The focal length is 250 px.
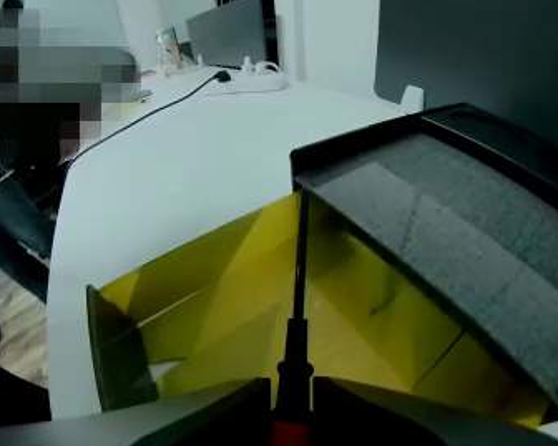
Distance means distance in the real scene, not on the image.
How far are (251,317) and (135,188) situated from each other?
0.846 feet

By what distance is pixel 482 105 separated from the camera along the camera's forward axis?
296 millimetres

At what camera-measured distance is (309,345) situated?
14.4cm

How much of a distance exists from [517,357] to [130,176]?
1.442ft

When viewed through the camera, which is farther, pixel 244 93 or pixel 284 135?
pixel 244 93

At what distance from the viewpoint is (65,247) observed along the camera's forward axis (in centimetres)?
24.4

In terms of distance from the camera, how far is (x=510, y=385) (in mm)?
98

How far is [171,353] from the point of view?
14.6 centimetres

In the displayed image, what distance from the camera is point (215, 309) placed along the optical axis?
0.553ft

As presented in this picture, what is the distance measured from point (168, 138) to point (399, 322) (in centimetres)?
46.0

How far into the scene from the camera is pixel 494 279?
0.099 m

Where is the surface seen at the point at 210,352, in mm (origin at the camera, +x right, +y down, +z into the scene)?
(-46, 82, 145)

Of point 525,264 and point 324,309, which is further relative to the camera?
point 324,309

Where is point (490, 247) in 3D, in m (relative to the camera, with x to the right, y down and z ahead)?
(0.118, 0.011, 0.113)

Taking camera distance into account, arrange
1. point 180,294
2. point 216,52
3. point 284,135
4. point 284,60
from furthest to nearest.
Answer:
point 216,52
point 284,60
point 284,135
point 180,294

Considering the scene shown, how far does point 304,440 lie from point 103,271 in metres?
0.224

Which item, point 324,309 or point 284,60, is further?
point 284,60

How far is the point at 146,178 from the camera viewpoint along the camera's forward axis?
33.1 centimetres

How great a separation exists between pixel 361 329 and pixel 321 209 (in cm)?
9.5

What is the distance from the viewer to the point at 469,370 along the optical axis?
0.369 ft

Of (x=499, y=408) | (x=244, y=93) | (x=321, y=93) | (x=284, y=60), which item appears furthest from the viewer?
(x=284, y=60)

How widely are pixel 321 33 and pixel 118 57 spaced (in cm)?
71.2

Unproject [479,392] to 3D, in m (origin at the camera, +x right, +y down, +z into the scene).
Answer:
(0.119, 0.097, 0.102)
